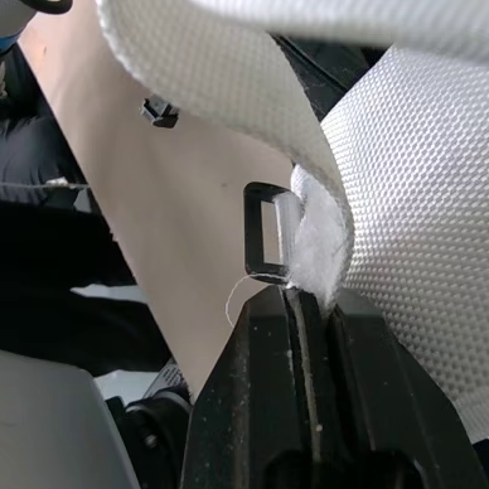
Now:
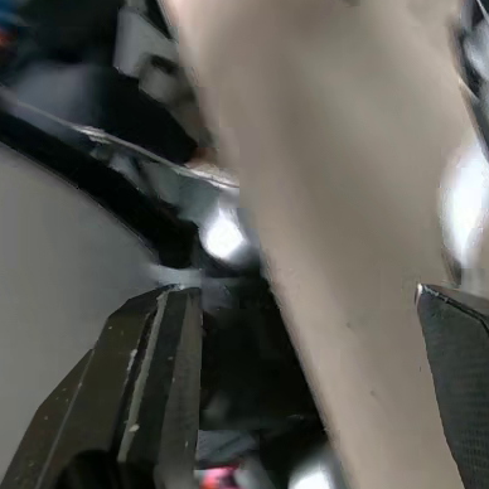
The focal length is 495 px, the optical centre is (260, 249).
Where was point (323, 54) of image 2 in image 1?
[186, 143]
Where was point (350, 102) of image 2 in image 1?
[221, 195]
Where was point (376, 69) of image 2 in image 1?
[234, 155]
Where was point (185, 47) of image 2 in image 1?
[75, 141]
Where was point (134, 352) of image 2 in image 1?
on the gripper
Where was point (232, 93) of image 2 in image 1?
[123, 192]
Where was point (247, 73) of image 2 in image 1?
[130, 169]
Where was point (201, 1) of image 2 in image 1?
[74, 91]
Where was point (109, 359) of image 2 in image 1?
on the gripper
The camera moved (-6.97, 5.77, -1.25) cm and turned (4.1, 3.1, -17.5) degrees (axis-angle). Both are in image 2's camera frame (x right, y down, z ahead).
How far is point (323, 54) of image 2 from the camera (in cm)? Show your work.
Same point in image 1: (186, 143)
Lens distortion: small
Without the rotation = (186, 143) rotated by (-4.1, -3.1, 17.5) degrees = (190, 157)
Shift in x = 190 - 323 = -133 px
Pixels from centre = 190 - 260 = -70 px
Depth = (focal length × move right - pixels from centre × move ahead) / shift = (495 × (-6.97) - (-70) × (-1.25)) / (-133) = (-3450.15 - 87.5) / (-133) = -3537.65 / (-133) = 26.6 cm
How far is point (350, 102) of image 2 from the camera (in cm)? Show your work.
Same point in image 1: (221, 195)
Lens distortion: small
Without the rotation = (221, 195) rotated by (-4.1, -3.1, 17.5) degrees = (207, 217)
Shift in x = 207 - 350 = -143 px
Pixels from centre = 207 - 260 = -53 px
Depth = (focal length × move right - pixels from centre × move ahead) / shift = (495 × (-6.97) - (-53) × (-1.25)) / (-143) = (-3450.15 - 66.25) / (-143) = -3516.4 / (-143) = 24.6 cm
